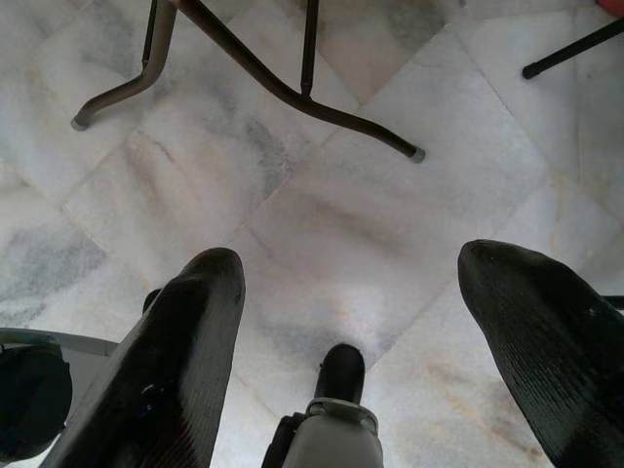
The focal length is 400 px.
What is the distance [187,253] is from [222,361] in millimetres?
630

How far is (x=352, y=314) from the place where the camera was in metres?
0.645

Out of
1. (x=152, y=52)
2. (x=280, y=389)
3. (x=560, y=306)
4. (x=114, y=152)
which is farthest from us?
(x=114, y=152)

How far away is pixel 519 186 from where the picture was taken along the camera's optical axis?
67.3 centimetres

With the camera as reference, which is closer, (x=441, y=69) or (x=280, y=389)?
(x=280, y=389)

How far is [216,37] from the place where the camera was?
433 mm

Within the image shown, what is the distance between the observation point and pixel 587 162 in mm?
678

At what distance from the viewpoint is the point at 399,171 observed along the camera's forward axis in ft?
2.242

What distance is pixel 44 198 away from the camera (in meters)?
0.708

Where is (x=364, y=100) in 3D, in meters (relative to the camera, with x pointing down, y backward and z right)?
(-0.238, -0.712, 0.093)

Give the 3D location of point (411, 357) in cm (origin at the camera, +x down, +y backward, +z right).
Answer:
(20.1, -62.9, 15.9)

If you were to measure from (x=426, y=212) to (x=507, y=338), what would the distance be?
0.611 m

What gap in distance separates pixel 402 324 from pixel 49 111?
29.86 inches

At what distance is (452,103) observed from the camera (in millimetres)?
706

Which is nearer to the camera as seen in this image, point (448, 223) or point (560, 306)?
point (560, 306)

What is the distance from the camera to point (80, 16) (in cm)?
78.6

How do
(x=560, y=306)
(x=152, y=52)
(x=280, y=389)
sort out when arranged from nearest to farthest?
(x=560, y=306) < (x=152, y=52) < (x=280, y=389)

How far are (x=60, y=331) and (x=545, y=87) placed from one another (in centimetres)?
95.2

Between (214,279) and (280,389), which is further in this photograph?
(280,389)

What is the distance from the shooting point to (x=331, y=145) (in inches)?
27.42

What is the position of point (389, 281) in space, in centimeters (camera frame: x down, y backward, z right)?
(8.2, -65.1, 12.7)

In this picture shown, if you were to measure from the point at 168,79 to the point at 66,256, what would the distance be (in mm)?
372

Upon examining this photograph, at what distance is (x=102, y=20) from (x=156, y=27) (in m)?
0.450
